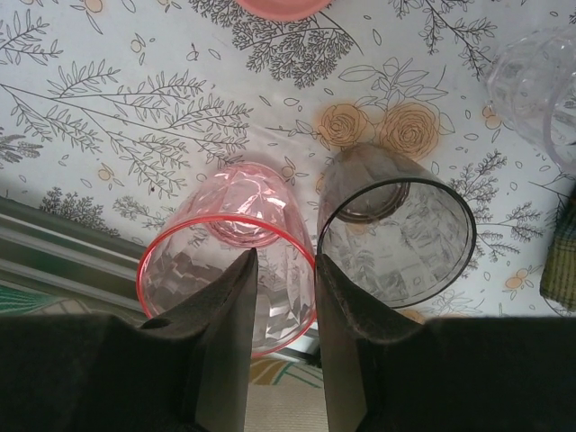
**Next, the distance between the grey tumbler at (397, 233) and the surface at (446, 367). Report lengths in metres. Leave out the unit.**
0.203

**Can you measure the surface at (499, 156) to the surface at (36, 161), in metres? Leave out the unit.**
0.294

**If you measured from the camera, would the surface at (446, 367) or the surface at (499, 156) be closer?**
surface at (446, 367)

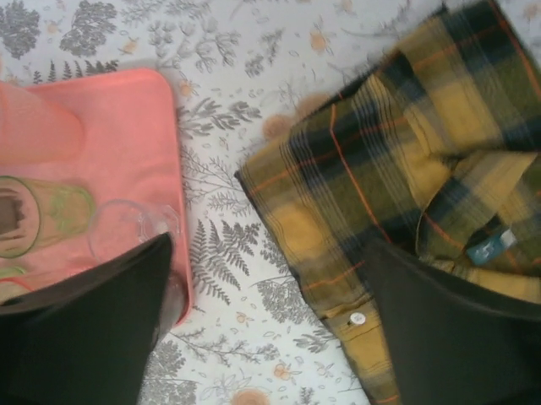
**Next, the distance between the surface at (202, 77) and the tray at (128, 126). Report lengths in metres. Leave out the unit.**
0.095

**Can you measure the surface at (408, 88) to the surface at (464, 70), in metres? Leave out the unit.**
0.056

**If you measured from the camera, would the tray at (128, 126) or the surface at (262, 201) be closer?**
surface at (262, 201)

